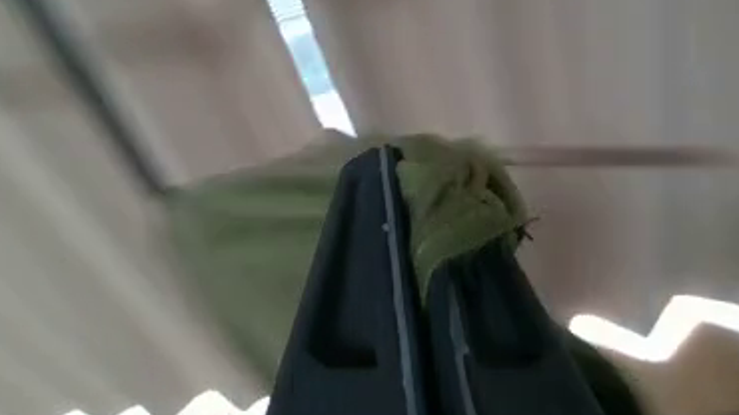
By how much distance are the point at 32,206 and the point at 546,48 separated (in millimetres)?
767

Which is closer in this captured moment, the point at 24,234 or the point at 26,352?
the point at 24,234

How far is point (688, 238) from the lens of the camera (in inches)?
43.03

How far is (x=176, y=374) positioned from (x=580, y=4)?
1.03 m

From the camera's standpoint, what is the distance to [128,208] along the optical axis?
972mm

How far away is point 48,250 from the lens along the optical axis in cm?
103.3

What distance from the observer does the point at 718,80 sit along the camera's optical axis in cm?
87.4

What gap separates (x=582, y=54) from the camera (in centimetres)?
83.4

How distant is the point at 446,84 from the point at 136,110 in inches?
15.81

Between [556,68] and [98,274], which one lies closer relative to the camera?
[556,68]

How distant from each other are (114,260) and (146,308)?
0.15 meters

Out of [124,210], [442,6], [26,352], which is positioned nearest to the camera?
[442,6]

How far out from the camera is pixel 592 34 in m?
0.81

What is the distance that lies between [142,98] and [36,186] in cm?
24.8

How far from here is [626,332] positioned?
4.154 ft

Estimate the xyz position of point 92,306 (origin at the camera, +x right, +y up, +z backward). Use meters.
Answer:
(-0.496, -0.178, -1.160)

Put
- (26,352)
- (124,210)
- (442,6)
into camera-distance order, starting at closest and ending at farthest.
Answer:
1. (442,6)
2. (124,210)
3. (26,352)

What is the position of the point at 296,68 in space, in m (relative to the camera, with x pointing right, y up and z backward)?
(-0.091, 0.172, -0.806)

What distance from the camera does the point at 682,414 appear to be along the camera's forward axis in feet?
3.85

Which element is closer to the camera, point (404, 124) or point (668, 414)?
point (404, 124)

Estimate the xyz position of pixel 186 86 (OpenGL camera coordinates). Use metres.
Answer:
(-0.236, 0.156, -0.838)

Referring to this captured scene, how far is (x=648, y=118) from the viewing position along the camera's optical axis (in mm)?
897

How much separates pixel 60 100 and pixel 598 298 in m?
0.94
